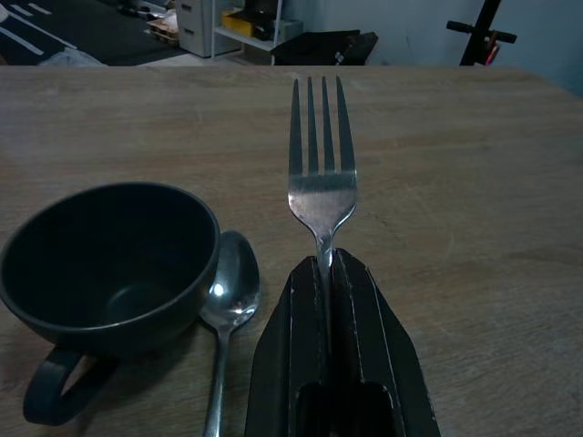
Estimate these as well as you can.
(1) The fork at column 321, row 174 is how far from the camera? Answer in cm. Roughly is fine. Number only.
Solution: 12
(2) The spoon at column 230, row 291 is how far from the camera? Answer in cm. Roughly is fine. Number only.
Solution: 21
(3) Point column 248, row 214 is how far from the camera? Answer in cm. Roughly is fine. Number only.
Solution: 29
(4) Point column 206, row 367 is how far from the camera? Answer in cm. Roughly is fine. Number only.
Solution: 19
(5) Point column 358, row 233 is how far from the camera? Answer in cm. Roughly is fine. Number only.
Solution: 28
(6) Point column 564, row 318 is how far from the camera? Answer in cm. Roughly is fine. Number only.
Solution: 24
